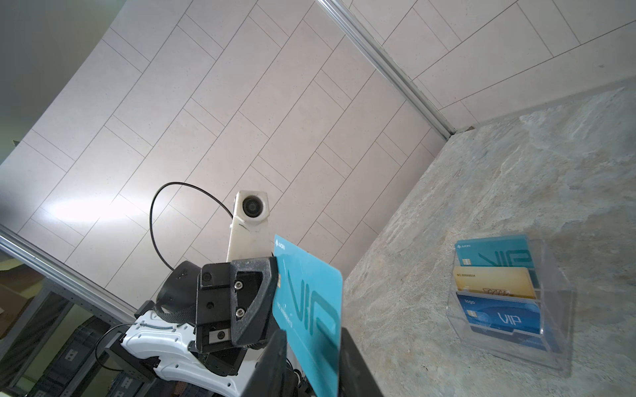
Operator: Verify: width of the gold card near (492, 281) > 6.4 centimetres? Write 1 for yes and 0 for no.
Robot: 0
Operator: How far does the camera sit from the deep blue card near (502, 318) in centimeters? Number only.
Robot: 26.8
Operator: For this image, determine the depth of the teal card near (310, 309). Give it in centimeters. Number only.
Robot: 10.1
